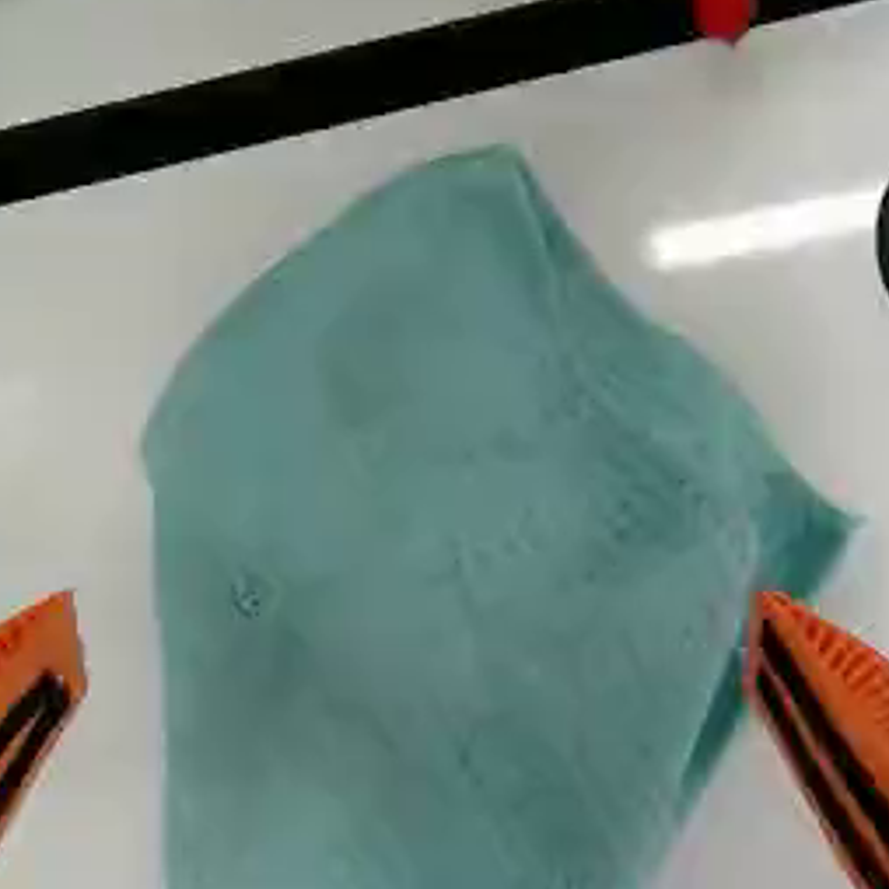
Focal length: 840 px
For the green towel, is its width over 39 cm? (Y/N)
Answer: N.
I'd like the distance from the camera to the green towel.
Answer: 23.7 cm.
